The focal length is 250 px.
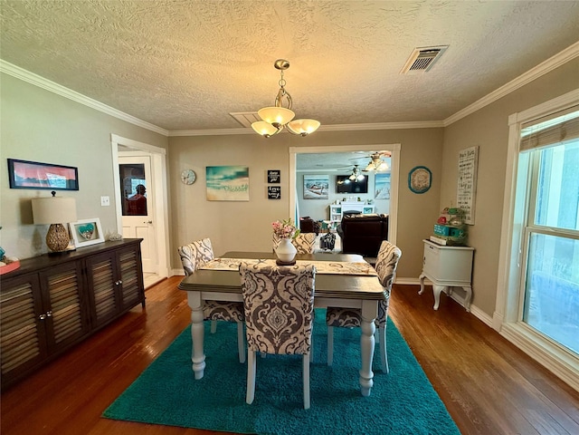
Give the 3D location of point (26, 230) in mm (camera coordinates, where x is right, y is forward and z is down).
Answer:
(-2263, 2133, 113)

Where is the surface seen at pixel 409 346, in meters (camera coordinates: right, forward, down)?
(1.09, 2.26, 1.18)

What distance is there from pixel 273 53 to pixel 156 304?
308 cm

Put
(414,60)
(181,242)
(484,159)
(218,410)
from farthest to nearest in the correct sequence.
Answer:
1. (181,242)
2. (484,159)
3. (414,60)
4. (218,410)

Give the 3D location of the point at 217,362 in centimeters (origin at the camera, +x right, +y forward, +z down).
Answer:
(-60, 205, 119)

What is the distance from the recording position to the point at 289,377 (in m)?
1.87

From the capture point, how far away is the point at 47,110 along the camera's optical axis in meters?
2.31

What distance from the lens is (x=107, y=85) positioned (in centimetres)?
236

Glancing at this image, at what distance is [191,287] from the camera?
5.73 ft

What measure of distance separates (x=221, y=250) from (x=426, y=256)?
311cm

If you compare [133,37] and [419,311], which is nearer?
[133,37]

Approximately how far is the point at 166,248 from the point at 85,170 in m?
1.72

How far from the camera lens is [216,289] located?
1729 millimetres

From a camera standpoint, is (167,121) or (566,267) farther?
(167,121)

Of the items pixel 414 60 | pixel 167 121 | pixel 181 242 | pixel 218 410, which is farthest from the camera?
pixel 181 242

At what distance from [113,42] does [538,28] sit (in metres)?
2.76

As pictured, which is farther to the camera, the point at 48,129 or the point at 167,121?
the point at 167,121

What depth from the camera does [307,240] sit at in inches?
110

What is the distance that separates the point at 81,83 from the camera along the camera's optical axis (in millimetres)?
2324

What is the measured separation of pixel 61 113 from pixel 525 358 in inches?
188

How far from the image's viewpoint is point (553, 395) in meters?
1.70

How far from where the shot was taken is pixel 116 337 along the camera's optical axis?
239 centimetres

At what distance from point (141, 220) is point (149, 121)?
1.65 m
